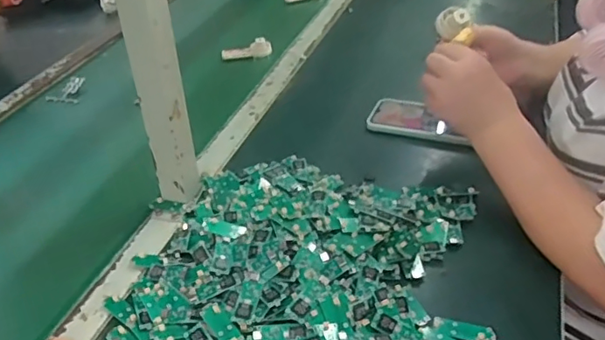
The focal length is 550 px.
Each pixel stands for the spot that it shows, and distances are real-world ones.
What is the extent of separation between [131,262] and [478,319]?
35.7cm

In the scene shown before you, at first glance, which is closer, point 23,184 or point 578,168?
point 578,168

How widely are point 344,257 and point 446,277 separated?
109 millimetres

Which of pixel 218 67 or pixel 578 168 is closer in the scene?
pixel 578 168

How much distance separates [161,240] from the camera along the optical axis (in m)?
0.605

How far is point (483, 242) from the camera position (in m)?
0.604

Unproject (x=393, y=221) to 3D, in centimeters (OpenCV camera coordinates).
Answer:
(9.4, 5.7, 60.6)

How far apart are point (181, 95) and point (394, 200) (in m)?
0.268

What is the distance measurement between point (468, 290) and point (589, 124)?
0.208m

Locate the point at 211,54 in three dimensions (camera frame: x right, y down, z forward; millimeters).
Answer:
(-176, -215, 1042)

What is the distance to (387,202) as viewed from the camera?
0.639 m

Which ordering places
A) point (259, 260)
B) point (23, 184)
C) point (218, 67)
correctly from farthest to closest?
point (218, 67) > point (23, 184) > point (259, 260)

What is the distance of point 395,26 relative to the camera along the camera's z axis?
3.811 feet

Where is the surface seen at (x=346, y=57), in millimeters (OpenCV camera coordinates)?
(77, -211, 1094)

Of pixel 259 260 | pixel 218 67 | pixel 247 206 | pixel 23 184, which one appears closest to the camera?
pixel 259 260

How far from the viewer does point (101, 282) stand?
56.2cm

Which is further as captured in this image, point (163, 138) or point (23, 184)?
point (23, 184)

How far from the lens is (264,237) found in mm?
567

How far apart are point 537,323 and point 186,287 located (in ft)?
1.076

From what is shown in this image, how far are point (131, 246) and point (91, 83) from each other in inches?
18.76

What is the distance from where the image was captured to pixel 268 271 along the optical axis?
20.44 inches

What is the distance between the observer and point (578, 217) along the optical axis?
553 millimetres

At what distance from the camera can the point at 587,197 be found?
0.573 meters
